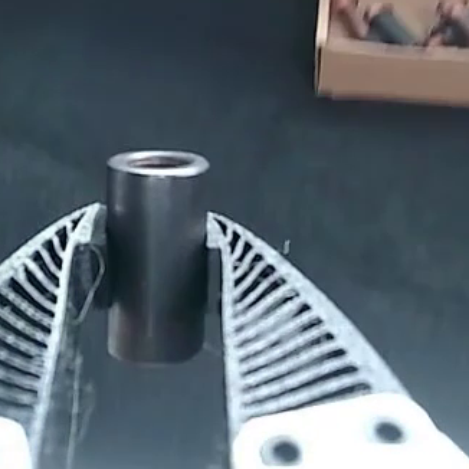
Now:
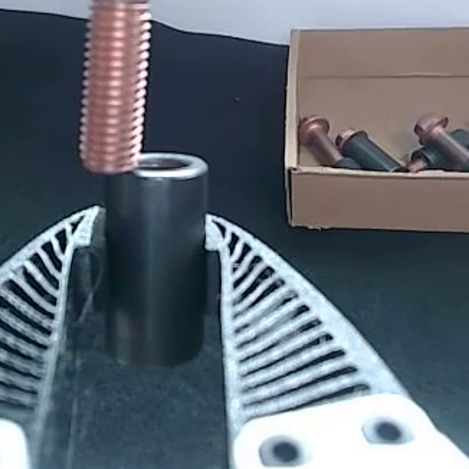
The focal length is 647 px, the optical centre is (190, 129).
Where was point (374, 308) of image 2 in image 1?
[381, 166]
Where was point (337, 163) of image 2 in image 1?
[363, 36]
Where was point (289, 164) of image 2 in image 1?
[320, 39]
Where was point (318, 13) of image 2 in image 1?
out of view
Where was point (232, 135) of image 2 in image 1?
[268, 4]
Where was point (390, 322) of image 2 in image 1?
[393, 178]
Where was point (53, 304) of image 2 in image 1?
on the gripper
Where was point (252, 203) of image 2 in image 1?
[283, 71]
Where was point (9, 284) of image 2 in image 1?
on the gripper
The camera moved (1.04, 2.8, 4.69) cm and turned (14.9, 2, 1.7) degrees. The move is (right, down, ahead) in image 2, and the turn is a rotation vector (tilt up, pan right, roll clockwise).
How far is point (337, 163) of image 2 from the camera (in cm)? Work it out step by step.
Match in image 1: (363, 36)
Lens distortion: small
Without the rotation = (363, 36) rotated by (-14.9, -2, -1.7) degrees = (338, 201)
Shift in y = 201 - 163 = 38 px
Pixels from centre = 201 - 129 = 72 px
Depth = (focal length * move down - pixels from centre * move ahead) / shift = (647 * 2.8 - 72 * 4.69) / 38 = (1811.6 - 337.68) / 38 = 1473.92 / 38 = 38.8 cm
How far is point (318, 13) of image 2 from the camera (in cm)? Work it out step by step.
Match in image 1: out of view, so can't triangulate
Depth by eye: about 48.1 cm
